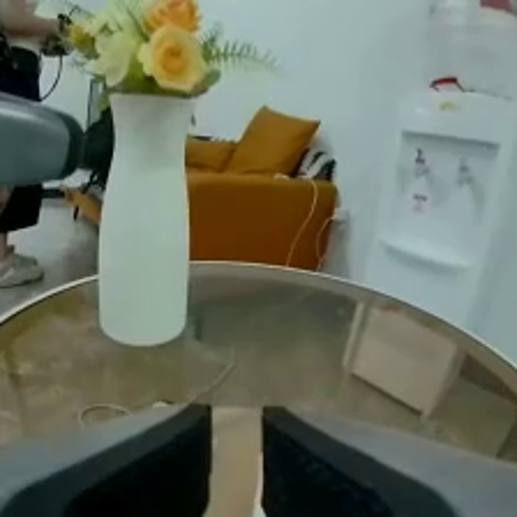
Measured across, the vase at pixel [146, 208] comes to 3.2in.
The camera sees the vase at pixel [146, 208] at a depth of 11.9in.
